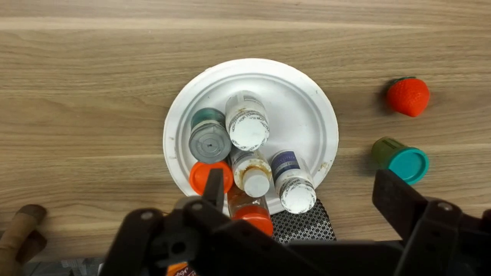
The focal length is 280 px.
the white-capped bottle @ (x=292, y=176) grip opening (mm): 43
